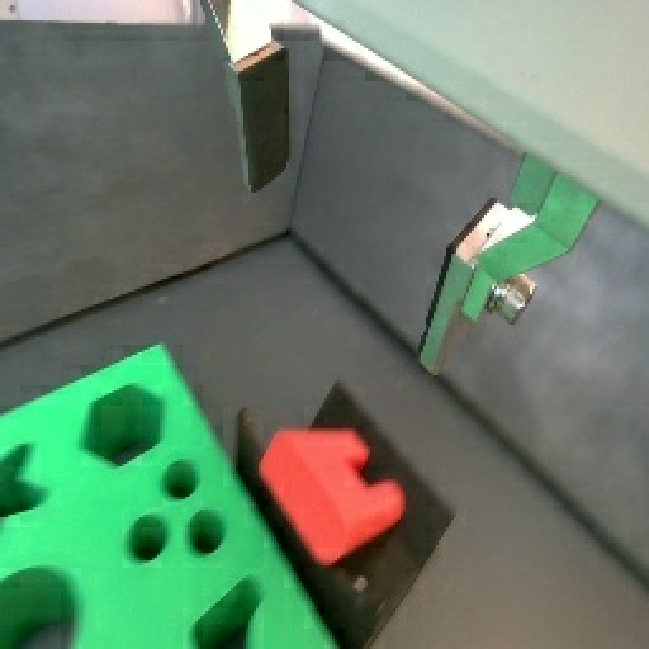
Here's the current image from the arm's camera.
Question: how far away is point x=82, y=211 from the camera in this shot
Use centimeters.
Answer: Its depth is about 38.0 centimeters.

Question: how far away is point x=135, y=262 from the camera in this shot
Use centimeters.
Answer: Its depth is about 40.7 centimeters.

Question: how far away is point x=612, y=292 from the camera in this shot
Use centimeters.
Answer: Its depth is about 36.2 centimeters.

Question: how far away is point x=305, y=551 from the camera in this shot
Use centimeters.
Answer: Its depth is about 22.9 centimeters.

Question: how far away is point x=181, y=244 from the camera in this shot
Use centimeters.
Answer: Its depth is about 43.7 centimeters.

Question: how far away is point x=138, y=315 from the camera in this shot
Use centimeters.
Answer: Its depth is about 39.7 centimeters.

